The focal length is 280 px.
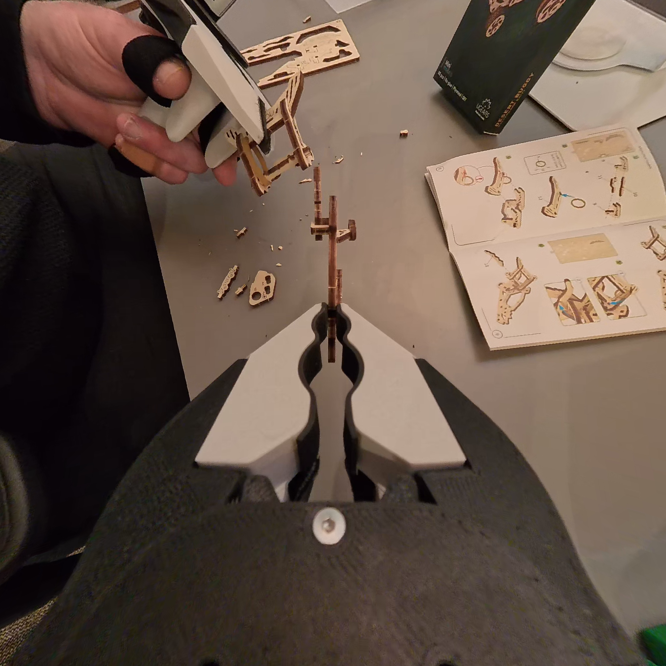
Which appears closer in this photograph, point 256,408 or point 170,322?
point 256,408

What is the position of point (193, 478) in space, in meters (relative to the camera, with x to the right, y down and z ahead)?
(-0.030, 0.031, 0.060)

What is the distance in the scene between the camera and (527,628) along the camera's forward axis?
1.54 inches

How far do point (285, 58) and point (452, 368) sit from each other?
0.425 metres

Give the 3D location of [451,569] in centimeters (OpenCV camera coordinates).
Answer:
(1.9, 3.8, 4.5)

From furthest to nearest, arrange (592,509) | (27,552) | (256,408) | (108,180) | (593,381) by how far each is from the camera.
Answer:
(108,180), (593,381), (592,509), (27,552), (256,408)

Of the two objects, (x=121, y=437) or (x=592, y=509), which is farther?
(x=121, y=437)

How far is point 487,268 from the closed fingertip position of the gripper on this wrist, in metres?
0.133

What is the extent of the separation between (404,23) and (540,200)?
31.4cm

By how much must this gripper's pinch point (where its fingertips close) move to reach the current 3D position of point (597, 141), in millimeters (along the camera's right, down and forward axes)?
(215, -141, 75)

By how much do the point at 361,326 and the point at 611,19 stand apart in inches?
18.17

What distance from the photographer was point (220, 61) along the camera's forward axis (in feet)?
0.492

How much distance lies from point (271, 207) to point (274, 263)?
0.064m

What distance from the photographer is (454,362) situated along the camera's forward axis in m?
0.195

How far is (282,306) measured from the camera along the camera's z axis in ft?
0.743

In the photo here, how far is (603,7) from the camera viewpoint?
30.1cm

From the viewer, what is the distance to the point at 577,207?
0.218 metres

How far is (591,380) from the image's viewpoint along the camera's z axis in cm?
18.0

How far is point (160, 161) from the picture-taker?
21.7 centimetres

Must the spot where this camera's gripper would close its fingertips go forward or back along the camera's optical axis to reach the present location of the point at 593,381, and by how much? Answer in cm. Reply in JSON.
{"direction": "forward", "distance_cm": 2.8}

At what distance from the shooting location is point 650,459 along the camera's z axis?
0.162 metres

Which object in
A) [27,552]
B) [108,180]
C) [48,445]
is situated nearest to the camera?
[27,552]

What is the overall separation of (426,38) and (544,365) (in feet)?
1.303

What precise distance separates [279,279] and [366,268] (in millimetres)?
73

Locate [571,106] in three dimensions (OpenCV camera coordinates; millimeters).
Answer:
(223, -211, 261)

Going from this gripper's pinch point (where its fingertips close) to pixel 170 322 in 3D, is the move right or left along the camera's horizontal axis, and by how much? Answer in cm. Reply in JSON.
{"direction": "left", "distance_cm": 14.1}

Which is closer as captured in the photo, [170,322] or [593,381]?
[593,381]
